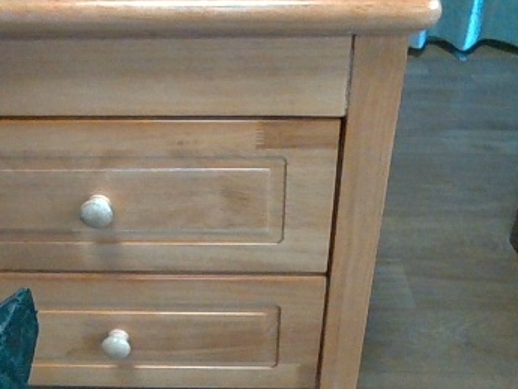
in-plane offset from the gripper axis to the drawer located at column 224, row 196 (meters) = left: 0.009 and down: 0.183
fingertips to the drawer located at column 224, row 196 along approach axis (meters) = 0.320
